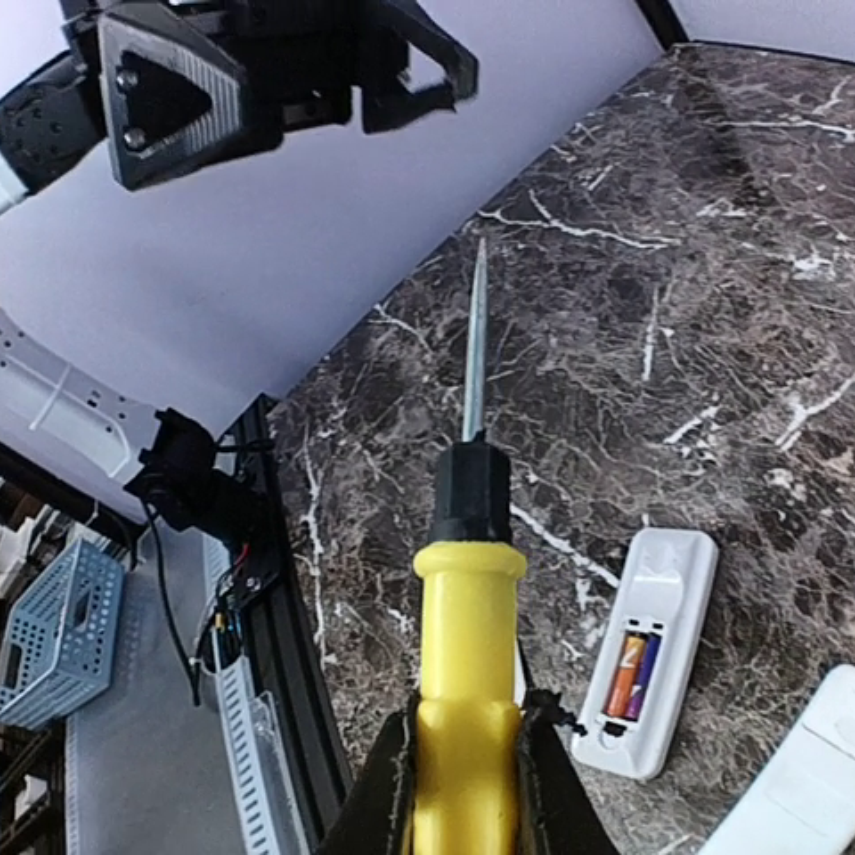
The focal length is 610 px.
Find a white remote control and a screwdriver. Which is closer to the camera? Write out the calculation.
White remote control: pixel (845, 752), depth: about 19.8 cm
Screwdriver: pixel (469, 565), depth: about 9.2 cm
Compare the depths: 9.2 < 19.8
Closer to the camera: screwdriver
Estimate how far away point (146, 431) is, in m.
0.487
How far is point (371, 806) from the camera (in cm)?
6.5
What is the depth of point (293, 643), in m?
0.471
